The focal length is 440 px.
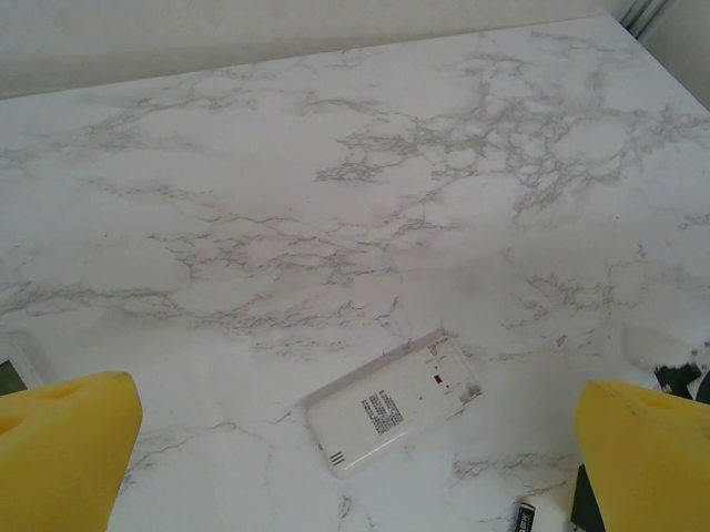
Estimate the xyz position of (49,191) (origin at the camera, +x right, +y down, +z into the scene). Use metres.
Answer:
(-0.252, -0.060, 0.356)

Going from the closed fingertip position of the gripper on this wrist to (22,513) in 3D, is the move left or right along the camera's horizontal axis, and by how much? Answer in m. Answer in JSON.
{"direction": "left", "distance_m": 0.051}

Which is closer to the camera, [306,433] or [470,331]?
[306,433]

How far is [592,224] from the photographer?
0.44 metres

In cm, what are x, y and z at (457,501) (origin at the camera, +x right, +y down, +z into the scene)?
(7.2, 16.4, 29.7)

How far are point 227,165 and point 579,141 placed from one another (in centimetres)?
39.6

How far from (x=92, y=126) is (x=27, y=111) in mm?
59

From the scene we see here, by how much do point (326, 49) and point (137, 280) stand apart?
0.34 meters

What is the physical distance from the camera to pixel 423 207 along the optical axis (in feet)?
1.36

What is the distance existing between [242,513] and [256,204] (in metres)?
0.24

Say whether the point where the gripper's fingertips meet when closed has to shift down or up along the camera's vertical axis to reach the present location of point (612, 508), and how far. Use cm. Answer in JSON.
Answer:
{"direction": "down", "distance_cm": 1.7}

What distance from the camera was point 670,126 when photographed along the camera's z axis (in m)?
0.55

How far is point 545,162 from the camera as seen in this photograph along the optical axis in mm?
474

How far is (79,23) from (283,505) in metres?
0.43

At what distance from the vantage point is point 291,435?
0.984 feet

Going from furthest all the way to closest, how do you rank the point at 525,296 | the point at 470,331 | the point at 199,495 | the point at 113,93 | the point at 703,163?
the point at 703,163 > the point at 113,93 > the point at 525,296 > the point at 470,331 > the point at 199,495

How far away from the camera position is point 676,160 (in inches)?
20.34

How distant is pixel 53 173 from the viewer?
1.196 feet

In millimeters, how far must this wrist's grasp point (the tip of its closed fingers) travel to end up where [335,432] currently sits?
214

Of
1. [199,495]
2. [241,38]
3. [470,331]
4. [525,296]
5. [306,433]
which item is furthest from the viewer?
[241,38]

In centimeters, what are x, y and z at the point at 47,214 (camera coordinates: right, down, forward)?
(-24.7, -4.0, 34.6)

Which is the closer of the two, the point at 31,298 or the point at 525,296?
the point at 31,298

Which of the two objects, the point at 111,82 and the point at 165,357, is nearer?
the point at 165,357

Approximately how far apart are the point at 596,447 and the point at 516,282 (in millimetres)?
322

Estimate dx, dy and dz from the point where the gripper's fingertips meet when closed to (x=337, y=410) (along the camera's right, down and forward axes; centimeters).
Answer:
(-1.2, 7.1, 20.3)

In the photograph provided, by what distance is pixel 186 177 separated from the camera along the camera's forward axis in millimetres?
385

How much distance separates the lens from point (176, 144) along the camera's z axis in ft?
1.31
